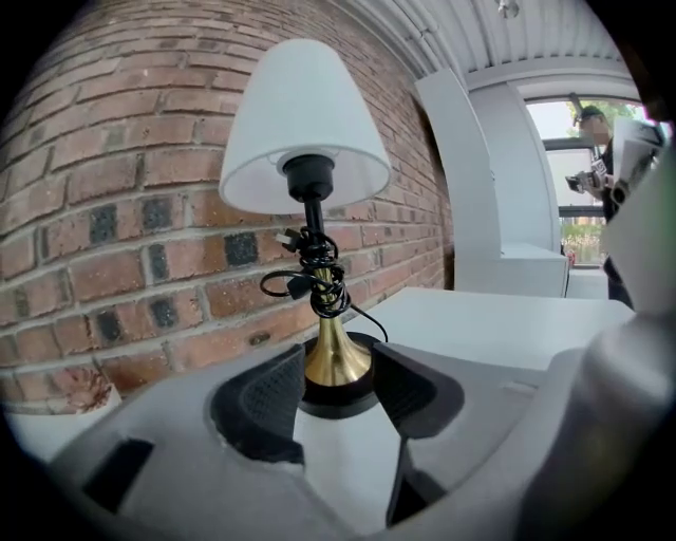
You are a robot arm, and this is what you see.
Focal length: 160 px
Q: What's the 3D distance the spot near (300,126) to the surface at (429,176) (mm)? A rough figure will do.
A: 882 millimetres
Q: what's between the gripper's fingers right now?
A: the base of a table lamp
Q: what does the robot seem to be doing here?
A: it looks like it's grasping a table lamp by its base, either to pick it up or to set it down.
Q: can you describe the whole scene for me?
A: a table lamp with a white shade and a gold and black base stands on a white surface next to a red brick wall, with its black cord wrapped around the stem. gripper fingers reach in from the bottom of the view. in the background there are white furnishings, a window and a person in dark clothes holding something.
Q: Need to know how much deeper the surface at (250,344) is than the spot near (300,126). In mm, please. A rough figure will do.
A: 125 millimetres
